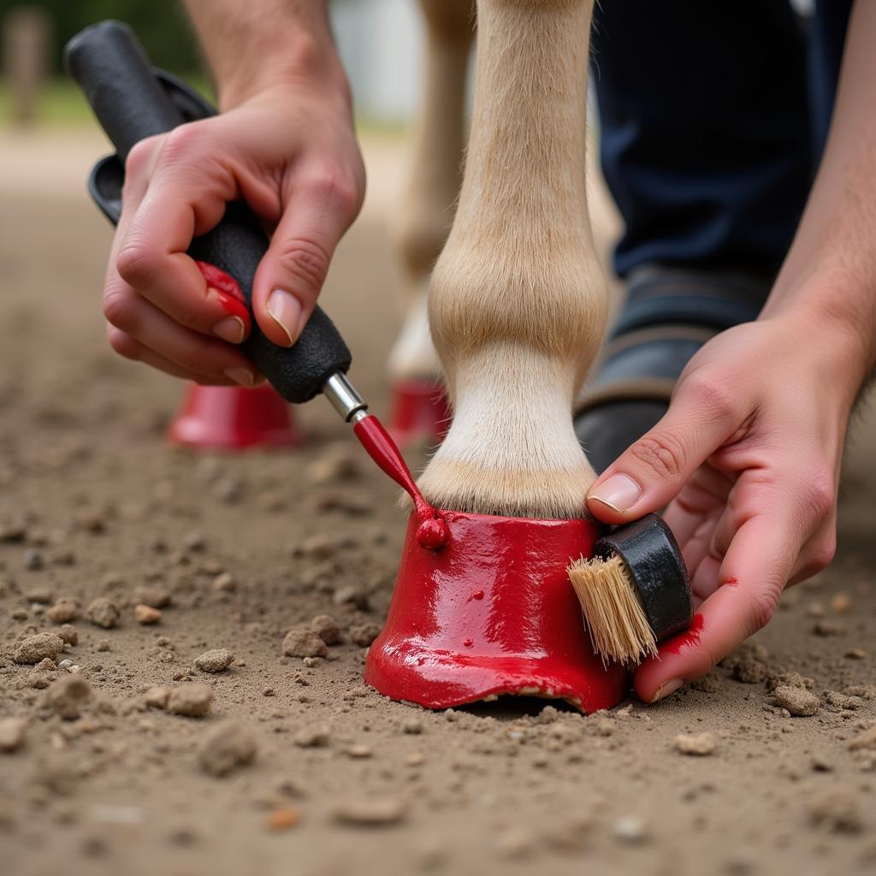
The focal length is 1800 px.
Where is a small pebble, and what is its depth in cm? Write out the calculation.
Pixel: (370, 811)
Edge pixels: (334, 812), (406, 809)
Span in the image = √((406 − 334)² + (812 − 809)²) = 72 px
Physical span ≈ 2.3 cm
Depth = focal length × physical span ÷ span in the image = 1800 × 2.3 ÷ 72 = 57.5 cm
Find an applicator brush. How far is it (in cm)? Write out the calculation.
Pixel: (633, 589)
Edge pixels: (623, 661), (646, 516)
Span in the image = √((646 − 623)² + (661 − 516)²) = 147 px
Physical span ≈ 5.3 cm
Depth = focal length × physical span ÷ span in the image = 1800 × 5.3 ÷ 147 = 64.9 cm
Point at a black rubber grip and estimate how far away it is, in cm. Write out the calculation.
Pixel: (238, 228)
Edge pixels: (85, 29), (319, 392)
Span in the image = √((319 − 85)² + (392 − 29)²) = 432 px
Physical span ≈ 18.2 cm
Depth = focal length × physical span ÷ span in the image = 1800 × 18.2 ÷ 432 = 75.8 cm
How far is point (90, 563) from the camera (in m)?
0.83
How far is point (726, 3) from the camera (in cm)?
100.1
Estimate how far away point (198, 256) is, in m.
0.72
